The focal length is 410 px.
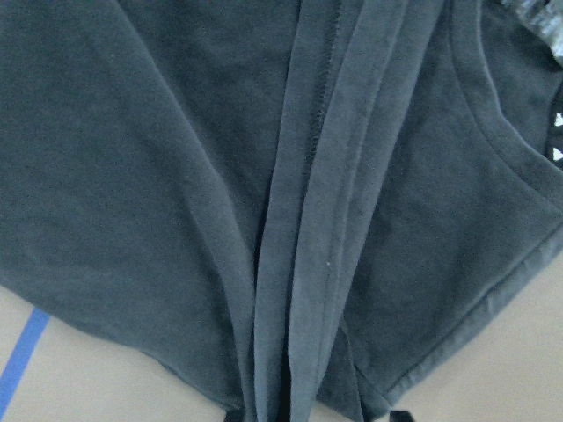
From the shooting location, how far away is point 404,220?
0.663ft

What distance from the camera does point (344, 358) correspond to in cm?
19.5

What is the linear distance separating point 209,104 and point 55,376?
0.509ft

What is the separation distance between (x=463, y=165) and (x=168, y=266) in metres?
0.15

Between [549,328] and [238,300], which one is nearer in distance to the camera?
[238,300]

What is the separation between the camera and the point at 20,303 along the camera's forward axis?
20.3 centimetres

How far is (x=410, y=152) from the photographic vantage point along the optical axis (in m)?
0.20

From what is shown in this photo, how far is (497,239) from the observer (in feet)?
0.65

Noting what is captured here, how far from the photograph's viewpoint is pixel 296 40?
20.0 centimetres

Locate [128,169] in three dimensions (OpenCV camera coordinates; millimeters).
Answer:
(-74, -19, 195)

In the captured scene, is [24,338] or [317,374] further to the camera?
[24,338]

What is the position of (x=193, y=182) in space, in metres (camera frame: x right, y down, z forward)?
(-0.041, -0.013, 0.189)

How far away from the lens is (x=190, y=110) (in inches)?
7.76

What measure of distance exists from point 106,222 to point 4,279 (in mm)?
52

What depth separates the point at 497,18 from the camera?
0.683ft

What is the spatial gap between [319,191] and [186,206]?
0.207 ft

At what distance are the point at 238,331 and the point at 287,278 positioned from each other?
0.03m

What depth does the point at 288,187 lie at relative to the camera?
0.19m

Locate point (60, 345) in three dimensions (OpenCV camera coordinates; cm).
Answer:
(-11.1, 6.8, 20.2)

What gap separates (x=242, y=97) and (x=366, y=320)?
126mm
